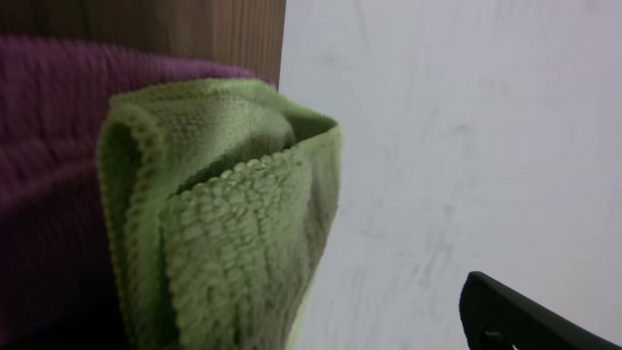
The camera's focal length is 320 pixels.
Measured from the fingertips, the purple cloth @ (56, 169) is 3.2 inches away.
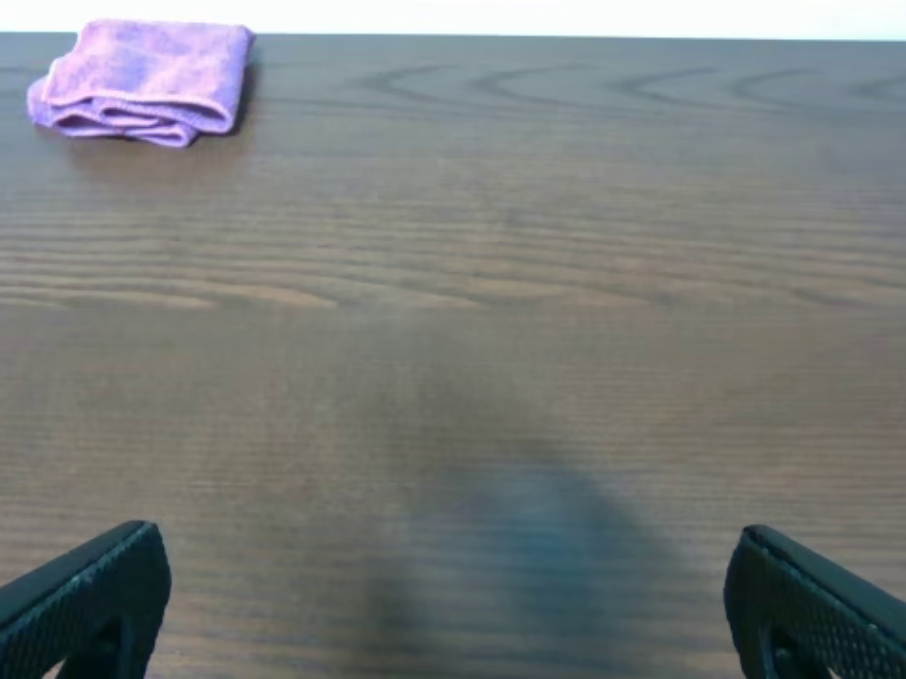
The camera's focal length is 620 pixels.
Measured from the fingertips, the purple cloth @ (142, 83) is 16.5 inches away.
